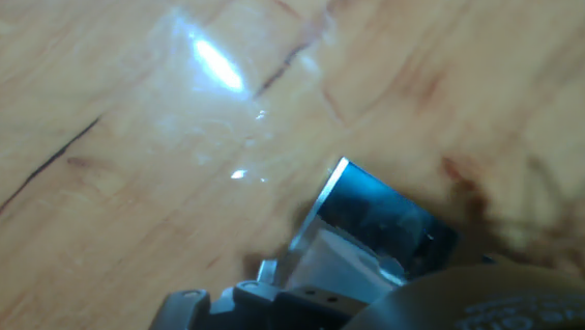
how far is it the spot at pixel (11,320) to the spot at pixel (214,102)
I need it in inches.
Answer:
8.2 in
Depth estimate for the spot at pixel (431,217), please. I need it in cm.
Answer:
35.2 cm
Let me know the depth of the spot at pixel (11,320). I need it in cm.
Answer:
33.2 cm
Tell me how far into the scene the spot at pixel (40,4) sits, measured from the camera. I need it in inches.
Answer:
12.6 in
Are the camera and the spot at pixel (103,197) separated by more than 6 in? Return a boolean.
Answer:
true
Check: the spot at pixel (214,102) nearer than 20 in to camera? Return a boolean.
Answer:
true
